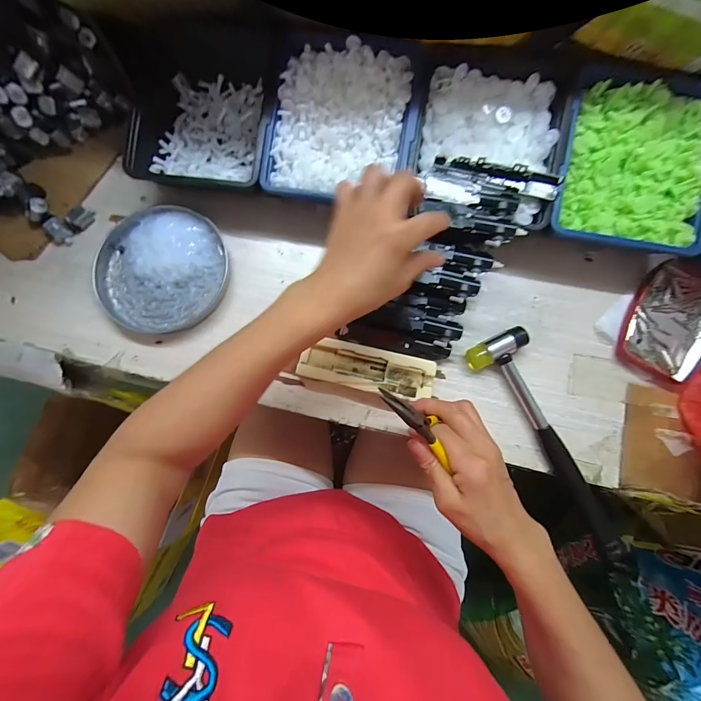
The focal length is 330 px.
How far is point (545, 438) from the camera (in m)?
0.318
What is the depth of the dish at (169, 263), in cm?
36.9
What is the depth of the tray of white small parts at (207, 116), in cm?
37.3
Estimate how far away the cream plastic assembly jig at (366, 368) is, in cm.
34.4
